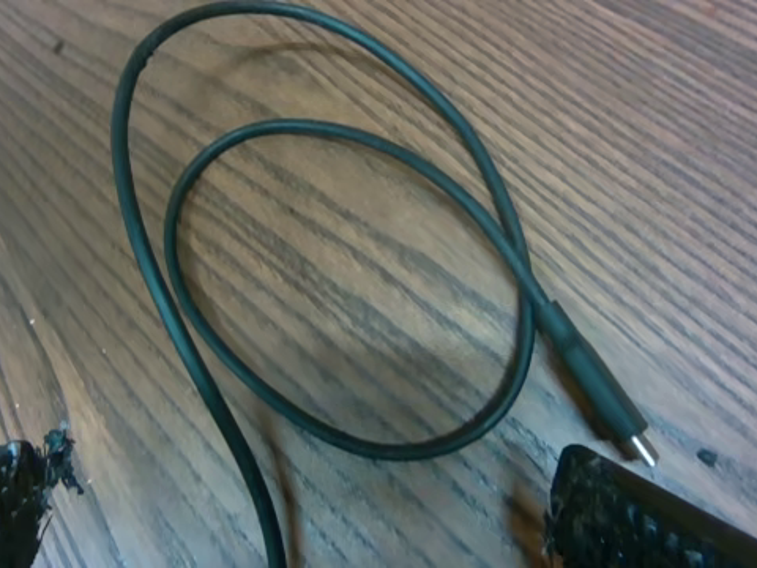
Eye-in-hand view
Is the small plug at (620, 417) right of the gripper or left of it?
Right
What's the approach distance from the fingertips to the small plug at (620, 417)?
2.3 centimetres
